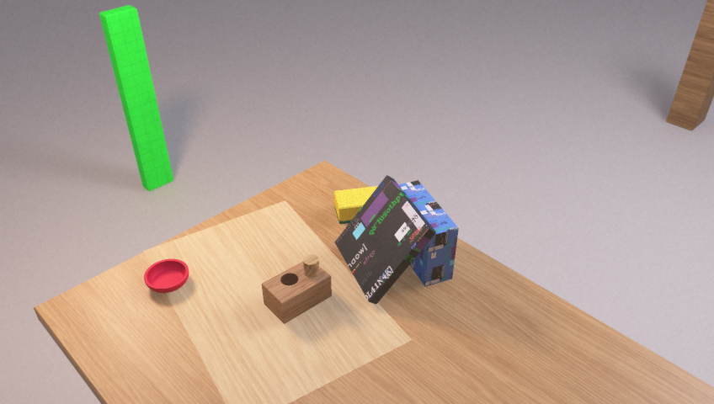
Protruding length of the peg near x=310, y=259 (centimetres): 2.6
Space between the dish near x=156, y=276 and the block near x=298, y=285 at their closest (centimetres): 13.1
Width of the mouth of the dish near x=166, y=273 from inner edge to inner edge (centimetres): 6.0
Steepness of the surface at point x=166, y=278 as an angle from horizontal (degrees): 0
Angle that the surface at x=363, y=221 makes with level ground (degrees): 51
